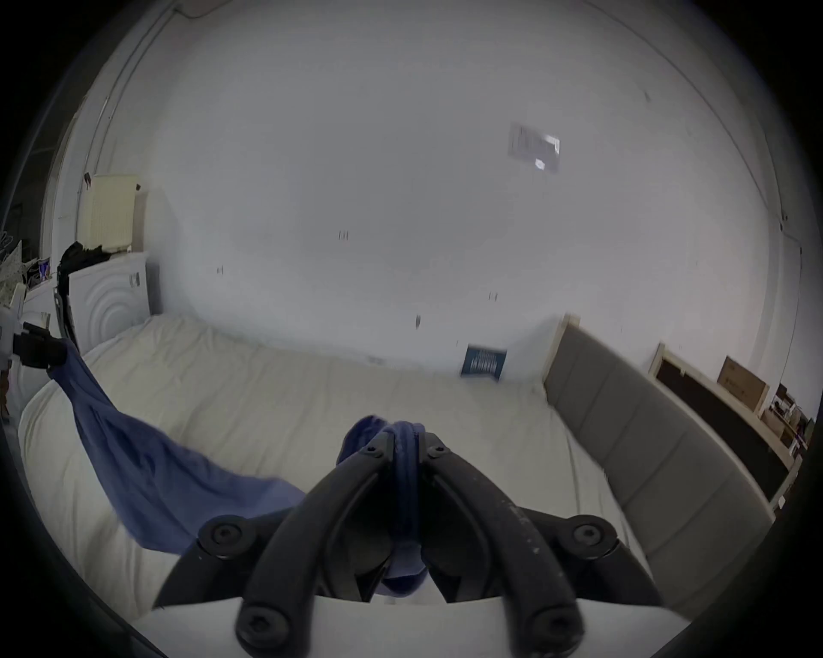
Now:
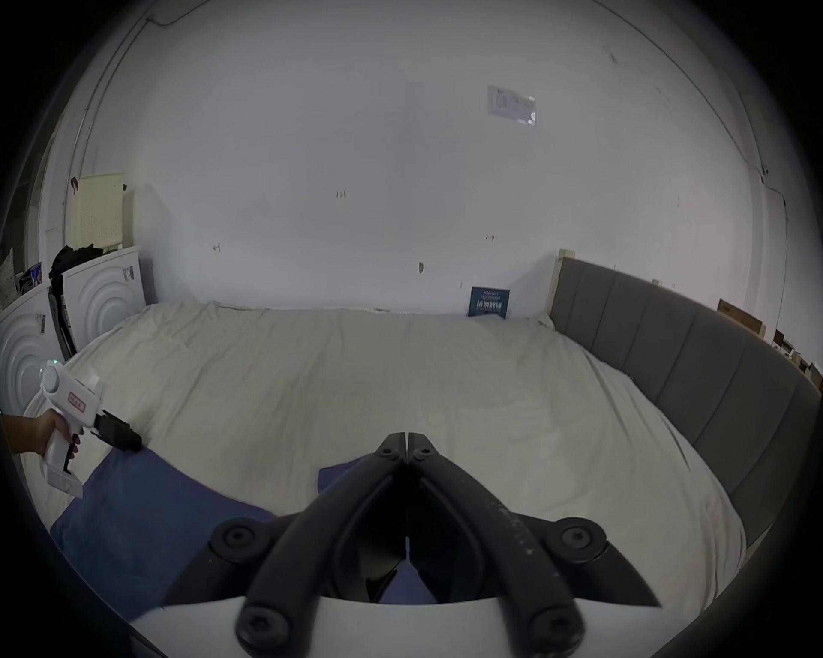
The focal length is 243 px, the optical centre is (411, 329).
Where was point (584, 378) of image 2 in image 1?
[558, 469]
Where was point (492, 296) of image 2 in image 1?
[488, 357]
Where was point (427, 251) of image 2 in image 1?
[426, 306]
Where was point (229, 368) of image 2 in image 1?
[217, 416]
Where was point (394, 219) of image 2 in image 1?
[395, 270]
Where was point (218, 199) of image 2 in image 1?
[224, 222]
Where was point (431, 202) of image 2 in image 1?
[435, 256]
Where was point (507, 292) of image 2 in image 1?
[504, 354]
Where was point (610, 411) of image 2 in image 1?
[572, 512]
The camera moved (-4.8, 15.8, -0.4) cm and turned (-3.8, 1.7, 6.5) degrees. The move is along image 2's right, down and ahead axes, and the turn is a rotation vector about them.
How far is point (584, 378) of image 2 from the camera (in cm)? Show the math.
In image 1: (558, 469)
Lens distortion: too large to triangulate
Estimated depth ≈ 52.6 cm
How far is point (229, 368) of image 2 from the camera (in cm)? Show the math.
In image 1: (217, 416)
Lens distortion: too large to triangulate
Estimated depth ≈ 48.1 cm
